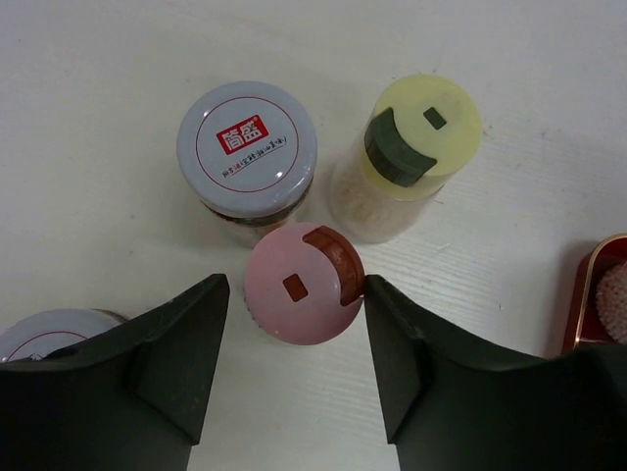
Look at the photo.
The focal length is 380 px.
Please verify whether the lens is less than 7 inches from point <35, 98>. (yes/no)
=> no
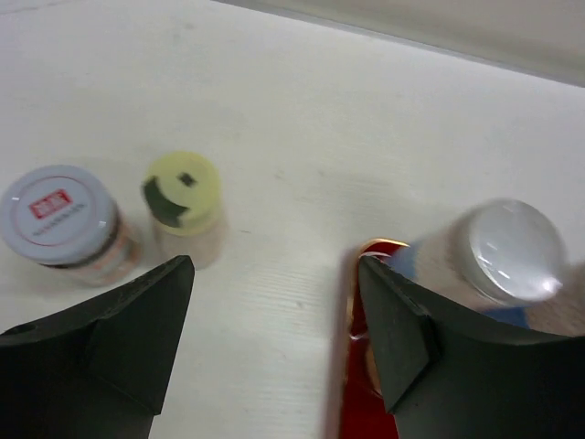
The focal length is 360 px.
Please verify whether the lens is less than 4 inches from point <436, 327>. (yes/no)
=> yes
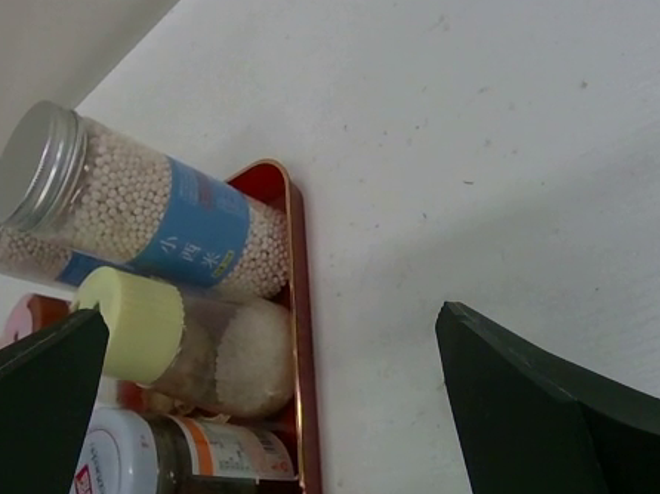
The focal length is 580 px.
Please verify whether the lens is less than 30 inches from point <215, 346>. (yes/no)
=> yes
